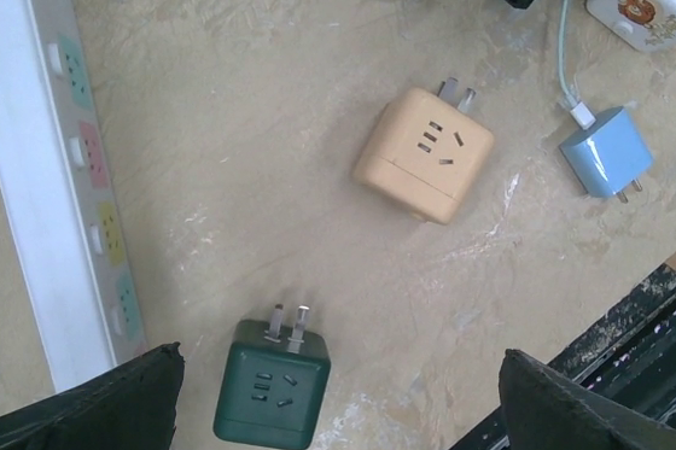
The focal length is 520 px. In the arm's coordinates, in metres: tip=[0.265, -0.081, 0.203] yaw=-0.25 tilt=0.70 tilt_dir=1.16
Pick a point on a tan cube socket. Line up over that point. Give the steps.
Tan cube socket: pixel (425, 155)
Spot straight below the gripper: (313, 265)
Error right in the image ≈ 0.056 m
Error up in the image ≈ 0.066 m
Image right, in the arm's axes = (cos(yaw), sin(yaw)) = (cos(-0.25), sin(-0.25)) = (0.969, -0.247)
Image up, in the arm's axes = (-sin(yaw), cos(yaw)) = (0.247, 0.969)
Move = error right × image right + error up × image up = 0.056 × (0.969, -0.247) + 0.066 × (0.247, 0.969) = (0.071, 0.050) m
Goal = tip + move = (0.265, -0.081) + (0.071, 0.050) = (0.336, -0.031) m
Length of the move = √(0.071² + 0.050²) = 0.087 m
Lined up before the move (within 0.02 m)? 0.087 ≥ 0.02, so no
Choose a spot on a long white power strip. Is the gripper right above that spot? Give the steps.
Long white power strip: pixel (41, 185)
Spot straight below the gripper: (313, 265)
Error right in the image ≈ -0.123 m
Error up in the image ≈ 0.048 m
Image right, in the arm's axes = (cos(yaw), sin(yaw)) = (cos(-0.25), sin(-0.25)) = (0.969, -0.247)
Image up, in the arm's axes = (-sin(yaw), cos(yaw)) = (0.247, 0.969)
Move = error right × image right + error up × image up = -0.123 × (0.969, -0.247) + 0.048 × (0.247, 0.969) = (-0.107, 0.077) m
Goal = tip + move = (0.265, -0.081) + (-0.107, 0.077) = (0.158, -0.004) m
Length of the move = √((-0.107)² + 0.077²) = 0.132 m
Lined up (within 0.02 m)? 0.132 ≥ 0.02, so no
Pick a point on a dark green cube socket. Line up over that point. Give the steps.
Dark green cube socket: pixel (272, 385)
Spot straight below the gripper: (313, 265)
Error right in the image ≈ -0.025 m
Error up in the image ≈ -0.059 m
Image right, in the arm's axes = (cos(yaw), sin(yaw)) = (cos(-0.25), sin(-0.25)) = (0.969, -0.247)
Image up, in the arm's axes = (-sin(yaw), cos(yaw)) = (0.247, 0.969)
Move = error right × image right + error up × image up = -0.025 × (0.969, -0.247) + (-0.059) × (0.247, 0.969) = (-0.039, -0.051) m
Goal = tip + move = (0.265, -0.081) + (-0.039, -0.051) = (0.226, -0.132) m
Length of the move = √((-0.039)² + (-0.051)²) = 0.064 m
Lined up before the move (within 0.02 m)? 0.064 ≥ 0.02, so no
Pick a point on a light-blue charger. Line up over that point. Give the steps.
Light-blue charger: pixel (606, 153)
Spot straight below the gripper: (313, 265)
Error right in the image ≈ 0.182 m
Error up in the image ≈ 0.072 m
Image right, in the arm's axes = (cos(yaw), sin(yaw)) = (cos(-0.25), sin(-0.25)) = (0.969, -0.247)
Image up, in the arm's axes = (-sin(yaw), cos(yaw)) = (0.247, 0.969)
Move = error right × image right + error up × image up = 0.182 × (0.969, -0.247) + 0.072 × (0.247, 0.969) = (0.194, 0.025) m
Goal = tip + move = (0.265, -0.081) + (0.194, 0.025) = (0.459, -0.056) m
Length of the move = √(0.194² + 0.025²) = 0.196 m
Lined up before the move (within 0.02 m)? 0.196 ≥ 0.02, so no
